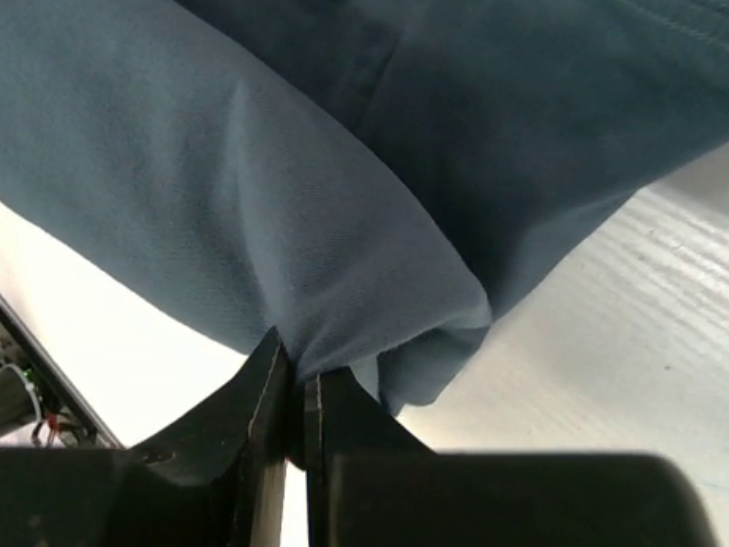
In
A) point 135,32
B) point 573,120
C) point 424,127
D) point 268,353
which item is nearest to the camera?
point 268,353

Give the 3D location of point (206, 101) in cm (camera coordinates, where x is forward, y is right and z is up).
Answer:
(15.6, -4.1, 4.4)

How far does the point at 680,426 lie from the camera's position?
0.21m

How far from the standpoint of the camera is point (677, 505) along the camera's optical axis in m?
0.03

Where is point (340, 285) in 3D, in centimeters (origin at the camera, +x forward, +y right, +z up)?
(12.9, -0.5, -0.2)

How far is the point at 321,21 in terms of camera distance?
240 millimetres

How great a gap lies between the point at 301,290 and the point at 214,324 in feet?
0.17

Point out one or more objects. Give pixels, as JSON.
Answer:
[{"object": "teal t-shirt", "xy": [299, 101]}]

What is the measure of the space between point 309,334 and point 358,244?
2.3cm

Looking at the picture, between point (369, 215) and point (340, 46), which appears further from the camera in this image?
point (340, 46)

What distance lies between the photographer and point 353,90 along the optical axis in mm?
235

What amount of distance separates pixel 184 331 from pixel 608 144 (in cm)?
29.2

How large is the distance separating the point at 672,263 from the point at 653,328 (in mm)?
23

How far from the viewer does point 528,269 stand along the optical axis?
0.21 meters

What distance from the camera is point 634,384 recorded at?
0.21 meters

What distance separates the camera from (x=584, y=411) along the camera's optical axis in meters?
0.23

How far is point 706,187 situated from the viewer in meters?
0.18

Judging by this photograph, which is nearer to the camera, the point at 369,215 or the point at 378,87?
the point at 369,215
